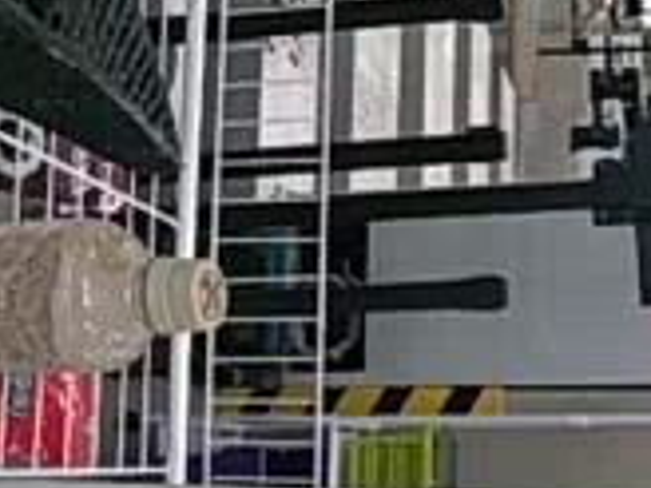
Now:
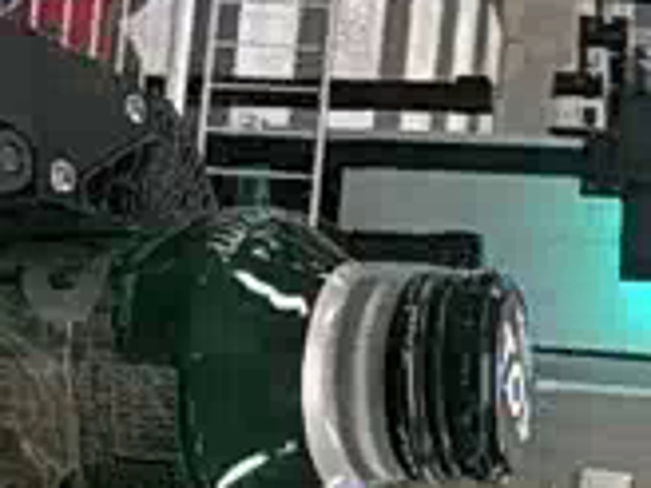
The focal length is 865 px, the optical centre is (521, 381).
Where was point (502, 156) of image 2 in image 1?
[515, 197]
